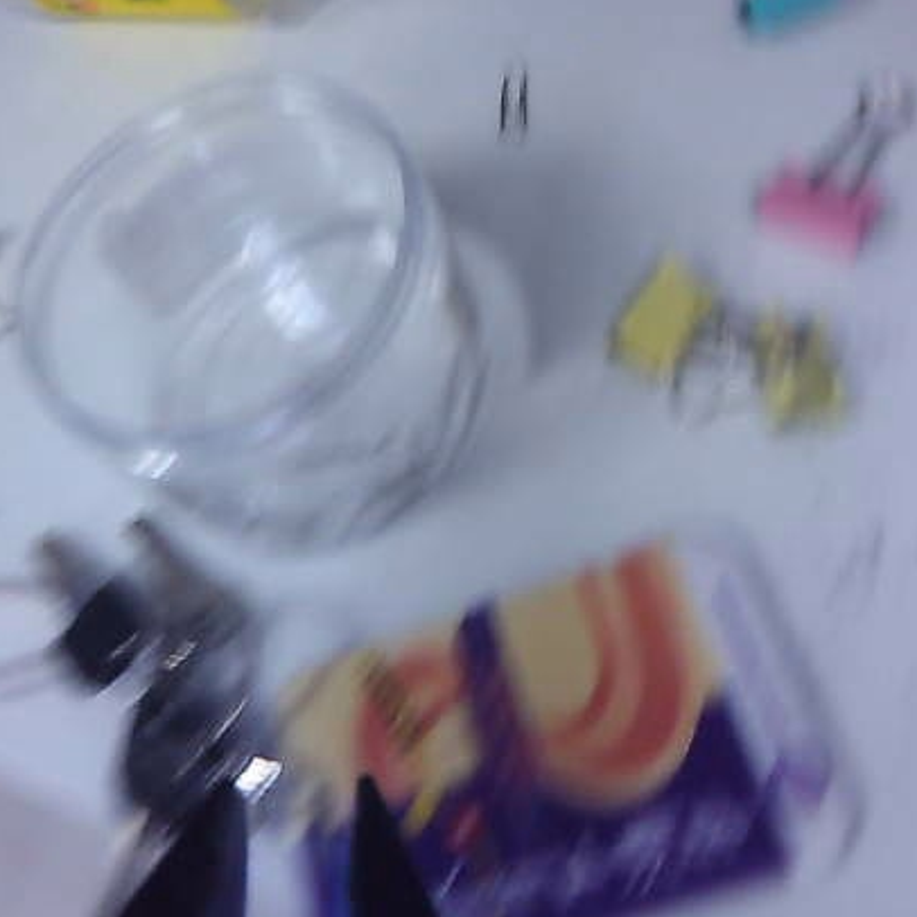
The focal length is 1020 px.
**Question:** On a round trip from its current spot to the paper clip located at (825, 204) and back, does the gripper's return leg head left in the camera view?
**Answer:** yes

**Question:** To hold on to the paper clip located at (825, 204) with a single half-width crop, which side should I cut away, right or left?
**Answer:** left

